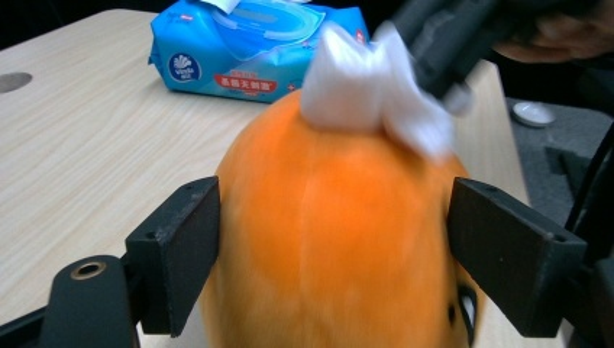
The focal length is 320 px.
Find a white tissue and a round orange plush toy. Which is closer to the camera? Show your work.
White tissue: pixel (364, 97), depth ≈ 9.6 cm
Round orange plush toy: pixel (338, 274), depth ≈ 7.5 cm
Comparison: 7.5 < 9.6
Answer: round orange plush toy
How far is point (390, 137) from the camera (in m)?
0.104
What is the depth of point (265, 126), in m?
0.098
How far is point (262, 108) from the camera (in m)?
0.309
